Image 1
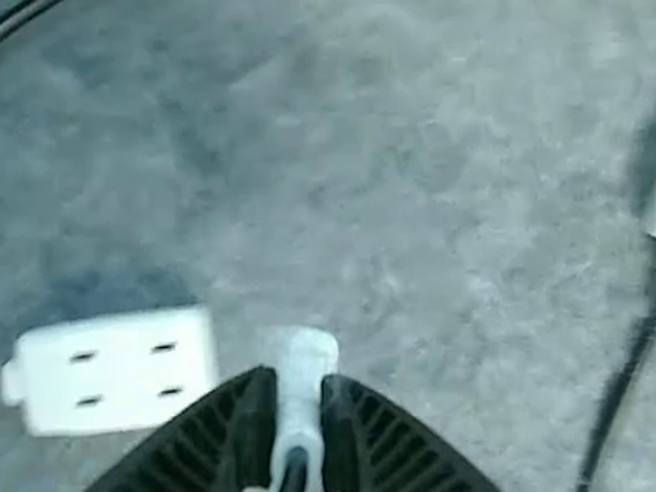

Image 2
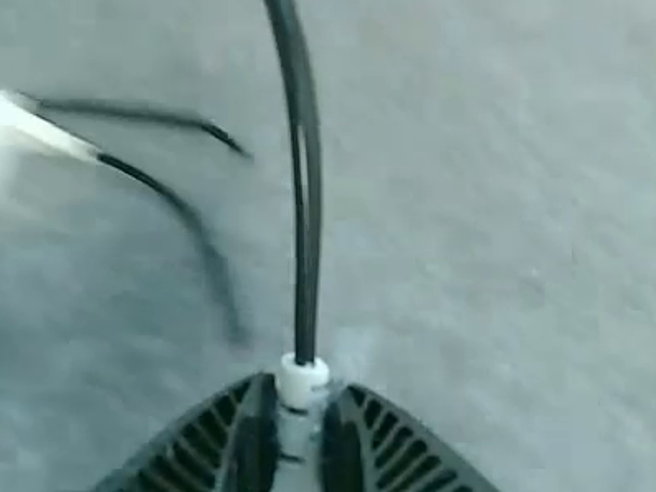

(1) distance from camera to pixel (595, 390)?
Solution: Around 283 mm.
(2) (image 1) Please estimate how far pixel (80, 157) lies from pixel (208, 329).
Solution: Around 61 mm.
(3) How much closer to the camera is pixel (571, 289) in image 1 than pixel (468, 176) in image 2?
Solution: 119 mm.
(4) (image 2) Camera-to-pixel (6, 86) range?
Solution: Around 378 mm.
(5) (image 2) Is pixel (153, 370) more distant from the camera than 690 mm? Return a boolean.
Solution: False
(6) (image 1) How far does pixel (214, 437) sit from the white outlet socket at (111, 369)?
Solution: Around 96 mm.
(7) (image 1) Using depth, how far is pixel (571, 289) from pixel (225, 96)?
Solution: Around 112 mm.
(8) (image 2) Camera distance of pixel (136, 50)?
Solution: Around 382 mm.
